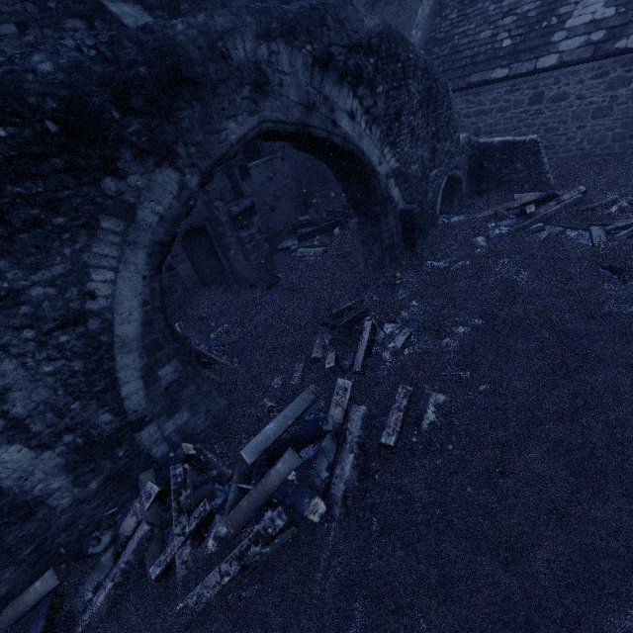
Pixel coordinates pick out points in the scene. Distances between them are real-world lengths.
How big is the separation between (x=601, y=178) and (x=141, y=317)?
36.5ft

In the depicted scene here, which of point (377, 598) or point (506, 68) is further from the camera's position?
point (506, 68)

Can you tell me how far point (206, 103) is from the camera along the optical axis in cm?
348

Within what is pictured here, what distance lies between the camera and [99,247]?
315cm

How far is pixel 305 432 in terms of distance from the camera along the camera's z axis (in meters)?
3.94

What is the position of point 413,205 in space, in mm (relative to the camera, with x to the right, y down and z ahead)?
(2042, -2332, 6633)

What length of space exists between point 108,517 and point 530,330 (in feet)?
20.5

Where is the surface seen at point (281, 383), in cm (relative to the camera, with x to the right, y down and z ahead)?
(-56, 107, 508)

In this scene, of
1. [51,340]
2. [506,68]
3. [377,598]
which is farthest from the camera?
[506,68]

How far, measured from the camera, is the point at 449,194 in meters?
8.91

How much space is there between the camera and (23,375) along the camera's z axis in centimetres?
298

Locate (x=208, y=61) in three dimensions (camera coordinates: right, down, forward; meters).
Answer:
(-1.15, -2.71, 3.36)

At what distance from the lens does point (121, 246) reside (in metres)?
3.28

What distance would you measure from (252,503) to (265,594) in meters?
0.80

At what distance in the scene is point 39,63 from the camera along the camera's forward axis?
8.38ft

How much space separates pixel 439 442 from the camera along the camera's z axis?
398 centimetres

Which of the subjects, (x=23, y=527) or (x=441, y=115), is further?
(x=441, y=115)

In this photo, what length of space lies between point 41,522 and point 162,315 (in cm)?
248

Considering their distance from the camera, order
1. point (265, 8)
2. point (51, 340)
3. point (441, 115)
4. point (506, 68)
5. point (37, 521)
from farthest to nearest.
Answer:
1. point (506, 68)
2. point (441, 115)
3. point (265, 8)
4. point (37, 521)
5. point (51, 340)

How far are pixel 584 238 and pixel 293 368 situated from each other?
6.62 metres

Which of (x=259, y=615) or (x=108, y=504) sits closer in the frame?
(x=259, y=615)

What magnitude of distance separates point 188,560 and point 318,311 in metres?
4.55

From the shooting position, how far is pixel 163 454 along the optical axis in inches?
167
